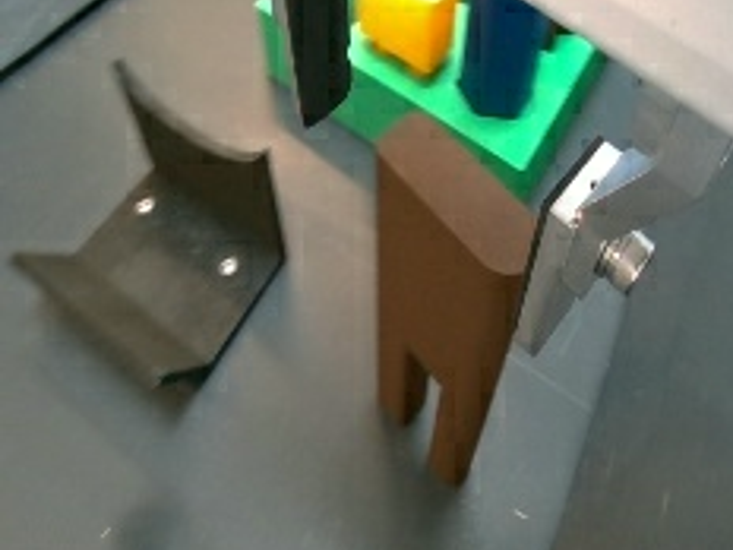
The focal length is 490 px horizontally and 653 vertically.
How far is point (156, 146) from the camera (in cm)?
33.4
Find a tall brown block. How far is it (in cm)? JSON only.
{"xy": [453, 241], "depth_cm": 15.8}
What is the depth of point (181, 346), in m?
0.29
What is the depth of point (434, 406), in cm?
29.3
